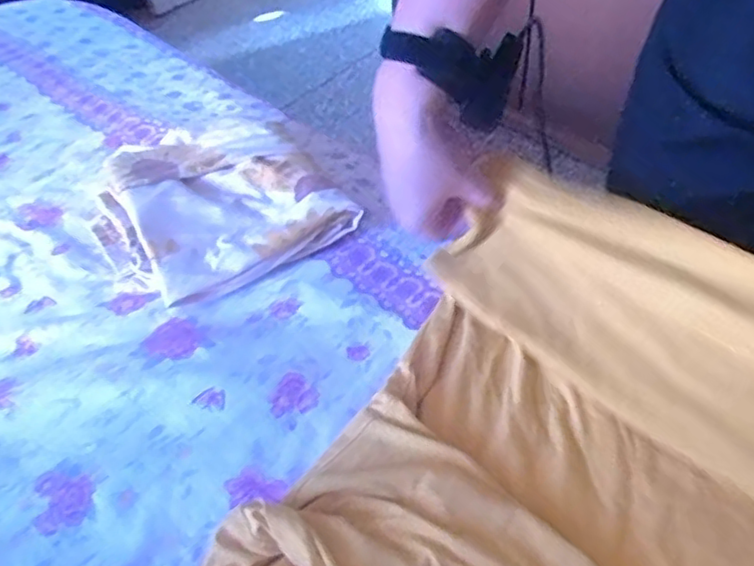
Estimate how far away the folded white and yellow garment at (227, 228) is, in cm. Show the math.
Opposite edges: (94, 223), (358, 223)
True size ~ 25.8 cm
Apparent size = 358 - 94 = 264 px
Focal length ~ 650 px
Depth = focal length * true size / apparent size = 650 * 25.8 / 264 = 63.5 cm
